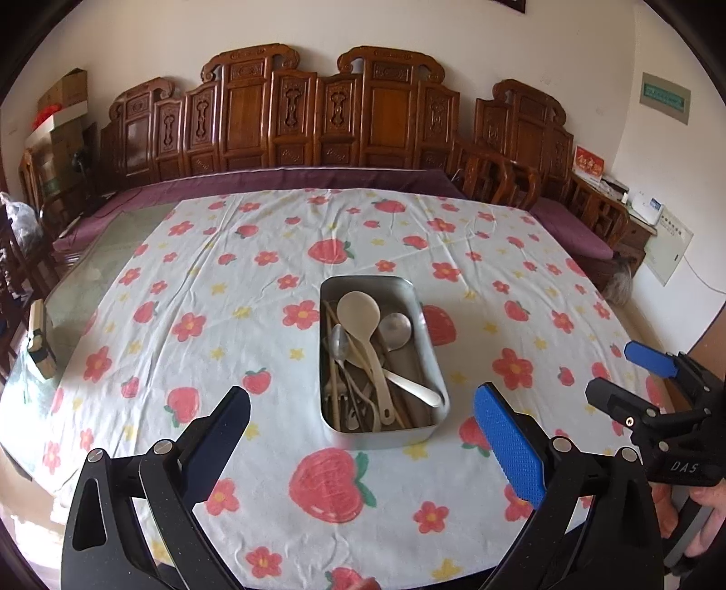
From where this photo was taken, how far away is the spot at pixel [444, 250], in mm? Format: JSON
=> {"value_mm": 532}
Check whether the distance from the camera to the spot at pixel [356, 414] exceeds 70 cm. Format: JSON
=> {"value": false}
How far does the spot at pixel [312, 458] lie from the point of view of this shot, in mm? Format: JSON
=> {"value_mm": 249}
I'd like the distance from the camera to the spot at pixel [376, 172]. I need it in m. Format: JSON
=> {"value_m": 1.150}
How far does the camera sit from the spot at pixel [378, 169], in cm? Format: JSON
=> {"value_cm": 118.1}
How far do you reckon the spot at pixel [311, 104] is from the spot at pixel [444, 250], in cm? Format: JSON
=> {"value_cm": 106.9}
